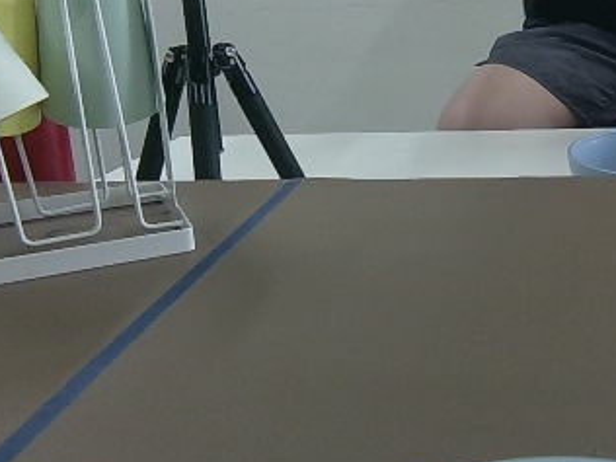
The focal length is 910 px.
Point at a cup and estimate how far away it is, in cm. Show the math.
Pixel: (88, 8)
Endpoints: (39, 51), (148, 45)
Span in pixels = sqrt((148 - 39)^2 + (51 - 45)^2) = 109 px
Physical span ≈ 6.1 cm
Depth = focal length * physical span / span in pixels = 910 * 6.1 / 109 = 50.9 cm
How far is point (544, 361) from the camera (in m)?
0.371
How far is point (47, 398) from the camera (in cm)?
35.9
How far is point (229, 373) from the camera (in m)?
0.374
